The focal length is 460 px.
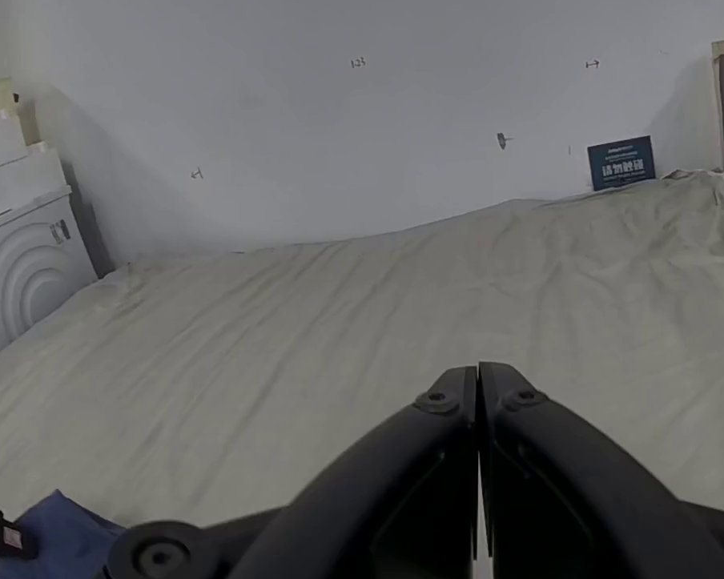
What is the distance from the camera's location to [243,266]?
1291 mm

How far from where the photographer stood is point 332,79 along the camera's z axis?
1.17 m

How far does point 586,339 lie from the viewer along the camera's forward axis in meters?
0.57

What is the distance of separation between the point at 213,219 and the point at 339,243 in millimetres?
519

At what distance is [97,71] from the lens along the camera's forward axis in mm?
1421

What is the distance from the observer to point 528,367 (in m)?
0.57

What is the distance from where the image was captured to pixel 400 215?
1290mm

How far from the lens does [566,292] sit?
0.68 meters

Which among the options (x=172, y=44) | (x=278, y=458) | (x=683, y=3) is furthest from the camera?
(x=172, y=44)

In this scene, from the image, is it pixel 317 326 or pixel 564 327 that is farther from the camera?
pixel 317 326

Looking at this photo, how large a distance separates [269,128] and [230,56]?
0.26 m

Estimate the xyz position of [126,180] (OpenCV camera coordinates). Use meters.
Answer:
(-0.910, -0.347, 1.584)

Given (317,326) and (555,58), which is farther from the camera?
(555,58)

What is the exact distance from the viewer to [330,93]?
3.888 ft

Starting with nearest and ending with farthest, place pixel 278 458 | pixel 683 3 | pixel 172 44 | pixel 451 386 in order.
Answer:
1. pixel 451 386
2. pixel 278 458
3. pixel 683 3
4. pixel 172 44

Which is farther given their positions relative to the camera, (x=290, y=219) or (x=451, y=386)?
(x=290, y=219)

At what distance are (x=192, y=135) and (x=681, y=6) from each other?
1.51 metres

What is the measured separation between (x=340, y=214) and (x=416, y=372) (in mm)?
793

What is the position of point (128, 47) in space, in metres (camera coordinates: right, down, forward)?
(-0.868, -0.752, 1.332)

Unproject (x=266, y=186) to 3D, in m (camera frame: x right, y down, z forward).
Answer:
(-0.304, -0.302, 1.389)

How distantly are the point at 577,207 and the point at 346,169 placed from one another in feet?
2.14

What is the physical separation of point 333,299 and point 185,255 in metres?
0.86

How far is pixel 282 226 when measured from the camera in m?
1.44
